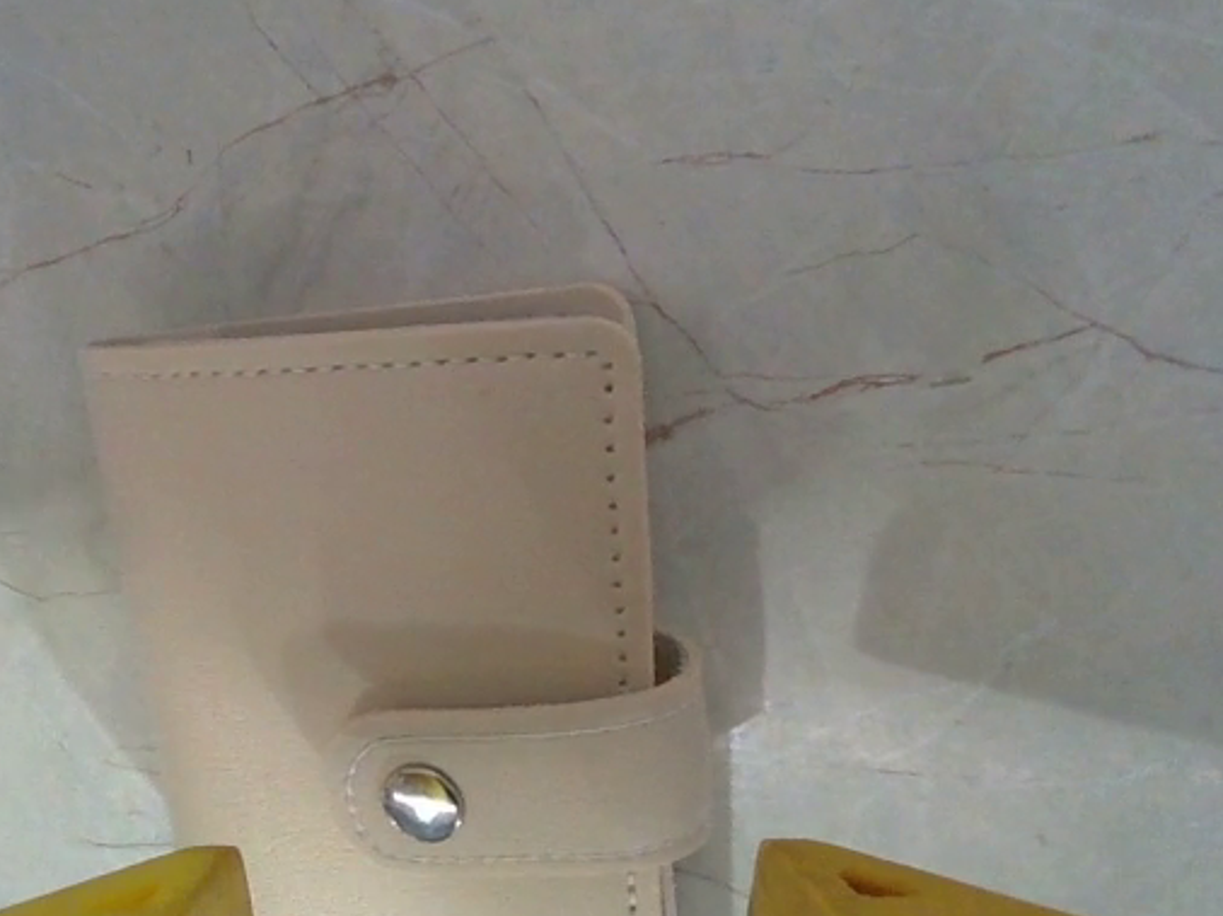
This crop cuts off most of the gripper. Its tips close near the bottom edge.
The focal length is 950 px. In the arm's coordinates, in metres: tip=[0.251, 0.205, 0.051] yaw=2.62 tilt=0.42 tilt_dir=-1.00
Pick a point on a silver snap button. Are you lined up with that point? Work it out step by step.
Silver snap button: at (421, 801)
Where the gripper would land: (542, 824)
Gap right in the picture ~ -0.014 m
Gap up in the picture ~ 0.001 m
Picture right, in the arm's axes = (cos(yaw), sin(yaw)) = (cos(2.62), sin(2.62)) = (-0.867, 0.498)
Picture up, in the arm's axes = (-sin(yaw), cos(yaw)) = (-0.498, -0.867)
Move = gap right * picture right + gap up * picture up = -0.014 * (-0.867, 0.498) + 0.001 * (-0.498, -0.867) = (0.012, -0.008) m
New position = tip + move = (0.251, 0.205) + (0.012, -0.008) = (0.263, 0.197) m
Distance to move = sqrt(0.012**2 + (-0.008)**2) = 0.014 m
Lined up (within 0.02 m)? 0.014 < 0.02, so yes
